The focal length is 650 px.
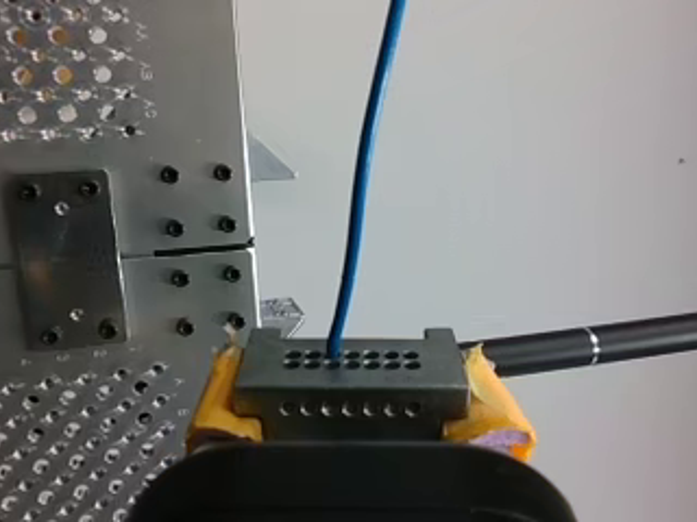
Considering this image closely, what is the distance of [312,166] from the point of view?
0.418 m

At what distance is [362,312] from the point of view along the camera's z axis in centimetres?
45.1

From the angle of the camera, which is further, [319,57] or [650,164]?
[650,164]

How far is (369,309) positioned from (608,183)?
0.198 metres

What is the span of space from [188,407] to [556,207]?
288 mm

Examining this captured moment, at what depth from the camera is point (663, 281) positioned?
0.511 m

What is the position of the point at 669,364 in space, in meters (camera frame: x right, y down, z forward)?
(0.257, 0.083, 0.528)

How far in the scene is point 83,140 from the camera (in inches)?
14.14

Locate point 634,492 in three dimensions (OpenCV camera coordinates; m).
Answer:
(0.237, 0.192, 0.542)

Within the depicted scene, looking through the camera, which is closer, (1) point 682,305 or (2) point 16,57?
(2) point 16,57

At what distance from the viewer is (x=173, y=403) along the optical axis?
1.302ft

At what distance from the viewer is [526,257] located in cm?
47.5

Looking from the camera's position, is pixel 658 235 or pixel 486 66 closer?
pixel 486 66

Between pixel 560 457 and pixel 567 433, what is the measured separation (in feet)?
0.067

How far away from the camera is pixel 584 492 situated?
530 mm

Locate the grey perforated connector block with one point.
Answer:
[347, 379]

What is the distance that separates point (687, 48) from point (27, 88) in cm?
43.5

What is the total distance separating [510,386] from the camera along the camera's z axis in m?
0.494
